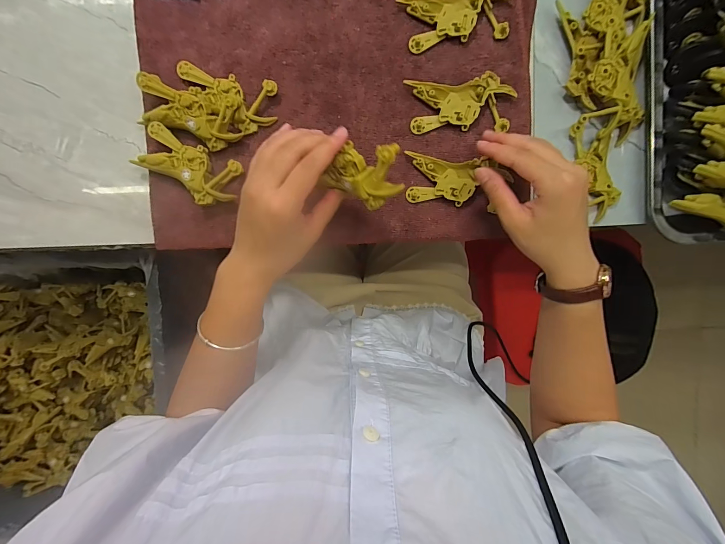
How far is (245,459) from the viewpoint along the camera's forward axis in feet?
0.667

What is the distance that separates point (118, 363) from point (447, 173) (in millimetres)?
672

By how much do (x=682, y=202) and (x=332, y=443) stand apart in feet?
1.222

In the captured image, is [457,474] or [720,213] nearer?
[457,474]

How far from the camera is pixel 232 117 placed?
324 mm

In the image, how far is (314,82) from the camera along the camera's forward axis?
1.075ft

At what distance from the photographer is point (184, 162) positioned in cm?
32.0

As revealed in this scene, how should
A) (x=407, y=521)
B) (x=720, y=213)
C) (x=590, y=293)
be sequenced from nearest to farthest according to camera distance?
(x=407, y=521) → (x=590, y=293) → (x=720, y=213)

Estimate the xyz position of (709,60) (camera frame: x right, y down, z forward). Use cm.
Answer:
(31.0, -18.9, 29.1)

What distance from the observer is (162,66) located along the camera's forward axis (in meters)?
0.327

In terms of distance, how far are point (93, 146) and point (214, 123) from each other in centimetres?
14.5

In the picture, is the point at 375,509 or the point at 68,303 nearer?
the point at 375,509

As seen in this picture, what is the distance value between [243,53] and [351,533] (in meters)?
0.403

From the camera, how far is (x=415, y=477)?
0.659 ft

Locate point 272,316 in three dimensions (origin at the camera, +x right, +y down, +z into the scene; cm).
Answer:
(-11.8, 5.8, 42.8)

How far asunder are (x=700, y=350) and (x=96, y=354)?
1805 mm

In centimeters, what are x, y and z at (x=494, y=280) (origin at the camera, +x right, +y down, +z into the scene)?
(26.1, 1.6, 64.7)

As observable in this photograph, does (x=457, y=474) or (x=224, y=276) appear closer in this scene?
(x=457, y=474)

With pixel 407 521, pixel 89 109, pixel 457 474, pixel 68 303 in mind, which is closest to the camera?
pixel 407 521

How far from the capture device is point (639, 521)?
0.201 metres

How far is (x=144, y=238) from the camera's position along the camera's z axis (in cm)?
34.7

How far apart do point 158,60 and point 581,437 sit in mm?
519

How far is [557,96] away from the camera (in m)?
0.333
